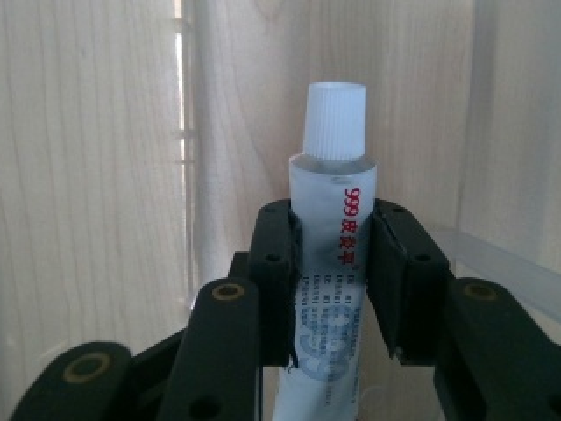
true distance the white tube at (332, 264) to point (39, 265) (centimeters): 10.4
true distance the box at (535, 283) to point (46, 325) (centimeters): 18.2
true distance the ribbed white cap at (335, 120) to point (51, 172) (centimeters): 9.7
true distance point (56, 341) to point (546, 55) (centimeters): 20.0
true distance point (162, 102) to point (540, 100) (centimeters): 13.1
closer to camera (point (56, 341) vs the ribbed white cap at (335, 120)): ribbed white cap at (335, 120)
